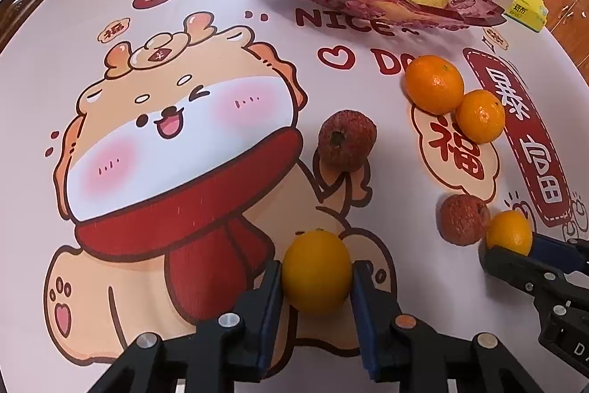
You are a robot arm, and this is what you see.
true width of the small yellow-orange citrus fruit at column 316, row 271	28 mm
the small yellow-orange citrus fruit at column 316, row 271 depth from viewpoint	101 mm
